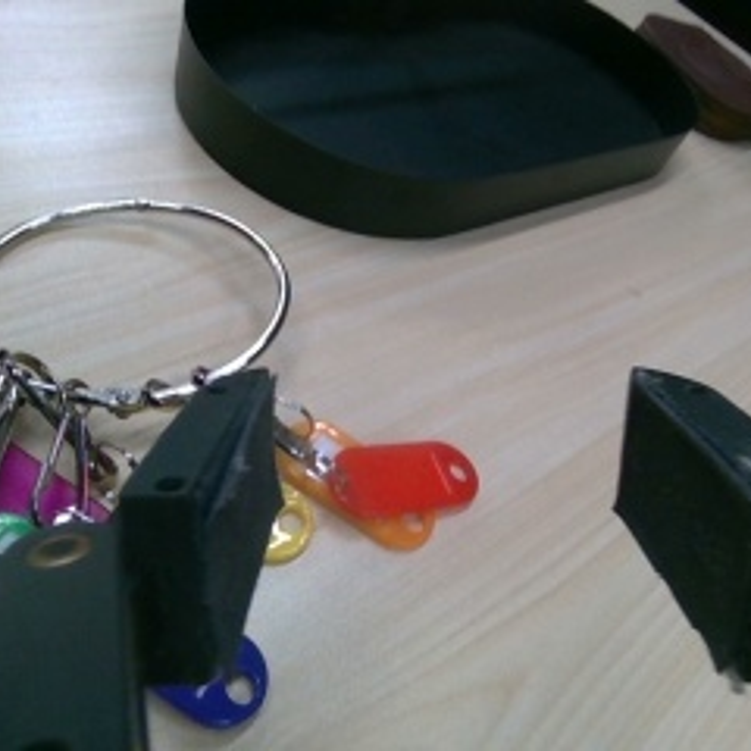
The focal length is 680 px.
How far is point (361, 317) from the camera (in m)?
0.226
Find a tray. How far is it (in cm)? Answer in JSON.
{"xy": [420, 117], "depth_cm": 31.5}
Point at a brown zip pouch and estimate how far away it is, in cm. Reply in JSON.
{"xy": [743, 111], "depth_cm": 40.9}
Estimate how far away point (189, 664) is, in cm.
7.2
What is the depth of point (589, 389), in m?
0.242
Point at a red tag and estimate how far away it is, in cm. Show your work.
Location: (395, 477)
Opposite edges: (403, 446), (406, 512)
Size in the image = sqrt((406 - 403)^2 + (512 - 446)^2) = 66 px
Actual size ≈ 1.8 cm
Depth = focal length * actual size / size in the image = 680 * 1.8 / 66 = 18.5 cm
